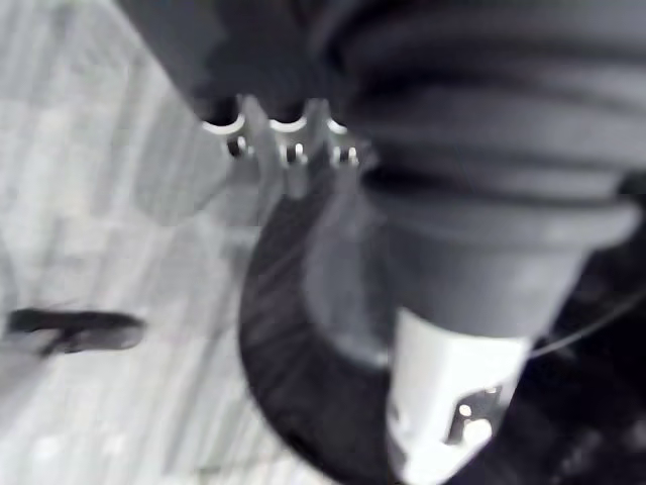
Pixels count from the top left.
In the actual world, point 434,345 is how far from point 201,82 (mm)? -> 96 millimetres
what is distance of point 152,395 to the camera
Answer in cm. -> 63.9 centimetres
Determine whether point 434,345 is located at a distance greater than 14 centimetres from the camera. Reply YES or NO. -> NO
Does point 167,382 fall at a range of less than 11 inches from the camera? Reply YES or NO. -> NO
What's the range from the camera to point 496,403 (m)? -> 0.070 metres
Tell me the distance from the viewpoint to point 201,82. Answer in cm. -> 9.0 centimetres
